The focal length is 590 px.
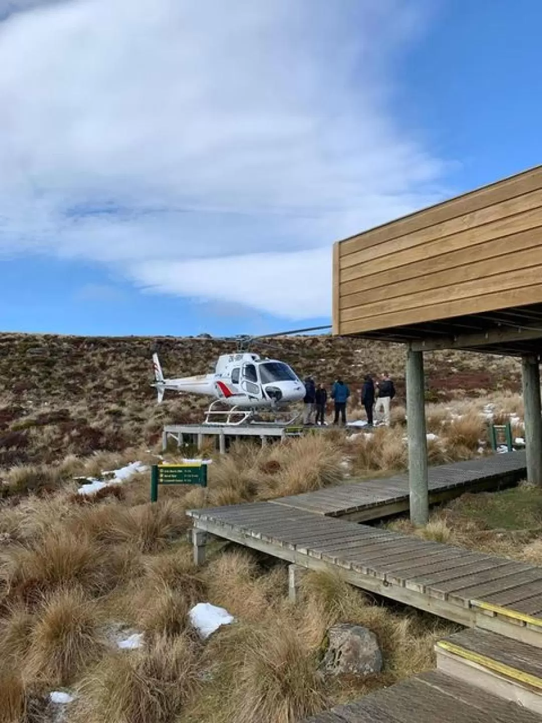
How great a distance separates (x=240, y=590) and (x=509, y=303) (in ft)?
12.5

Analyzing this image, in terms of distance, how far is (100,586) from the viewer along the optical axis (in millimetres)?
6527

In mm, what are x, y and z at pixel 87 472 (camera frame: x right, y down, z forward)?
(-4620, 2780, 14883)

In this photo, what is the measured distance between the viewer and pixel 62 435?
21.8 metres

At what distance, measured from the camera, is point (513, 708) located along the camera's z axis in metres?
3.18

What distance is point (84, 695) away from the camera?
4508mm

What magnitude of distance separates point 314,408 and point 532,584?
15.5m

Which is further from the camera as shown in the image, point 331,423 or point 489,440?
point 331,423

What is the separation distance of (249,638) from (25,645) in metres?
2.07

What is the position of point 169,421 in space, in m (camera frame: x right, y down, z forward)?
(-4.10, 2.42, 23.88)

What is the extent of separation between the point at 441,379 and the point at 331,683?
1095 inches

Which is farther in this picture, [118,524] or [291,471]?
[291,471]

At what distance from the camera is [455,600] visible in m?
4.25

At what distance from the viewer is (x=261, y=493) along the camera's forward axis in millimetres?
9703

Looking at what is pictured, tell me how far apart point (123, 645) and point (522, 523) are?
4857mm

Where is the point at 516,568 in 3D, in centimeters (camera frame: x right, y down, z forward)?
(206, 174, 497)

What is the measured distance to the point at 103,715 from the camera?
13.6ft

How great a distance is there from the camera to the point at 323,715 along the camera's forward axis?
3.30 metres

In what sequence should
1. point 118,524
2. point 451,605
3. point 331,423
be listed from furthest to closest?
point 331,423 > point 118,524 > point 451,605

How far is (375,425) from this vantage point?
15844 millimetres

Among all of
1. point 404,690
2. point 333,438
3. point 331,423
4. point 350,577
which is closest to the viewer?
point 404,690

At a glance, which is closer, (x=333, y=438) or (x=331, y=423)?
(x=333, y=438)

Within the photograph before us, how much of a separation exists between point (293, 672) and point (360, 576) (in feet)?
3.80
